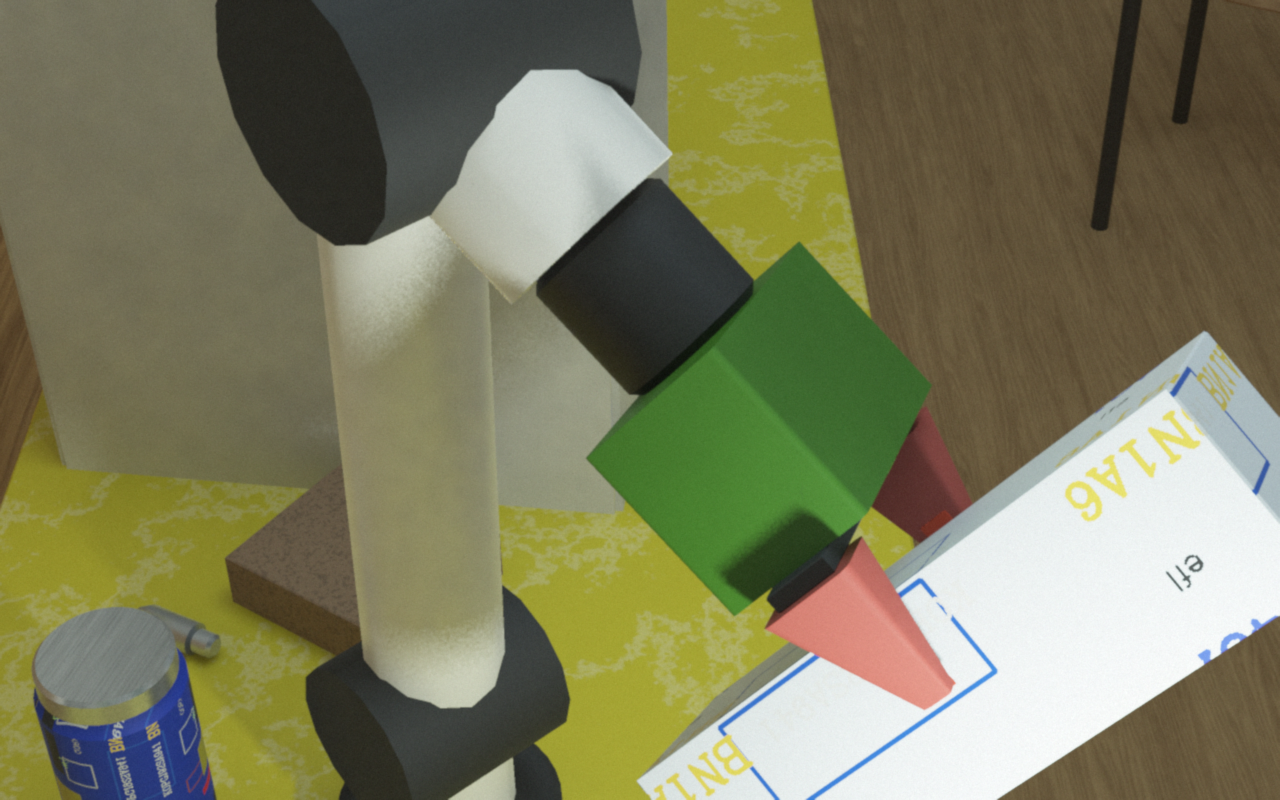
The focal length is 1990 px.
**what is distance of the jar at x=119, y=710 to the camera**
890 mm

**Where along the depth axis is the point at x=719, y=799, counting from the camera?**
612 mm

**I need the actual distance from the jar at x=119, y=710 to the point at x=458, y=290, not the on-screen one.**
278 mm

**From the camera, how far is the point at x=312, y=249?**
1110 mm

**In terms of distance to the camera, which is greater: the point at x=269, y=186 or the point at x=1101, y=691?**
the point at x=269, y=186

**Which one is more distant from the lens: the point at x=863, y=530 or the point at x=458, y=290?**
the point at x=863, y=530

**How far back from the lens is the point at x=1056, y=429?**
2749 mm

